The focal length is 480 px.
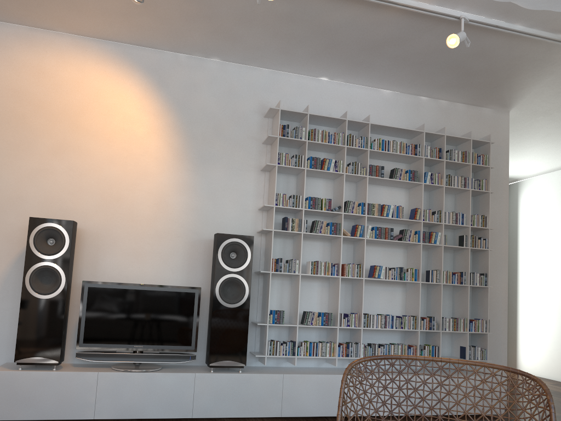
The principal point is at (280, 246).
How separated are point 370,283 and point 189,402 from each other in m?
1.79

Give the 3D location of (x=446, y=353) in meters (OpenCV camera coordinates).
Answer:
(1.48, 0.95, 4.32)

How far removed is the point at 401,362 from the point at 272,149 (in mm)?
2124

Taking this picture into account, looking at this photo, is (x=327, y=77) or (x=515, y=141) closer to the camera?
(x=327, y=77)

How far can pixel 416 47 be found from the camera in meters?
3.61

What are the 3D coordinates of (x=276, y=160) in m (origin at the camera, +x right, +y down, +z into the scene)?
(-0.03, -0.68, 3.81)

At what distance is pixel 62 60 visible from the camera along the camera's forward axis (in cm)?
366

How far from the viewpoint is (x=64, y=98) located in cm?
364

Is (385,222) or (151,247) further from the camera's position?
(385,222)

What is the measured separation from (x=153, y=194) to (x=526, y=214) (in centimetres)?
553

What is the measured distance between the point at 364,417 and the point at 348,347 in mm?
543

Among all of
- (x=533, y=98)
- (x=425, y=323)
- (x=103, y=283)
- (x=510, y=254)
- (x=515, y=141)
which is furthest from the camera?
(x=510, y=254)

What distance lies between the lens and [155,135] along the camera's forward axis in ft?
12.5

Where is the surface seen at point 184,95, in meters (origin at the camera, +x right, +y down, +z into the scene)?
(-0.77, -1.22, 3.88)

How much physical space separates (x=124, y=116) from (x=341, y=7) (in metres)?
1.79

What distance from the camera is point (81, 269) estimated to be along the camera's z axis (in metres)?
3.58

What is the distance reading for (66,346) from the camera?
351 cm

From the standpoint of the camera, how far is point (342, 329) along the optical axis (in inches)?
161

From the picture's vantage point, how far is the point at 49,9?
3.37 metres

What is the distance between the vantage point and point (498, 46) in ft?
11.6

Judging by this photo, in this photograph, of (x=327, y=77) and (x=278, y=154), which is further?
(x=327, y=77)

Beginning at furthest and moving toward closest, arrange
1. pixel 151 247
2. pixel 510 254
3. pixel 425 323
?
pixel 510 254
pixel 425 323
pixel 151 247

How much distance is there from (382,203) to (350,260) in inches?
23.3
